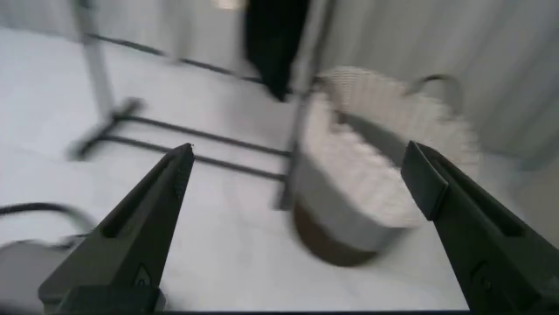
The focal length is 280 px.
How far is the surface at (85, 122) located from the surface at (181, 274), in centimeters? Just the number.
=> 71.1
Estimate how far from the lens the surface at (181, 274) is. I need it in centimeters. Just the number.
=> 74.5
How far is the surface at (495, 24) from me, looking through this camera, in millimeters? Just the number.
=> 1176
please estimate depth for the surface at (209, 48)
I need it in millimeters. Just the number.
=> 1569
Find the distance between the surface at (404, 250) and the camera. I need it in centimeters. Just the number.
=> 96.9
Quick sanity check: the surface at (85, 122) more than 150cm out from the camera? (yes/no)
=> No.
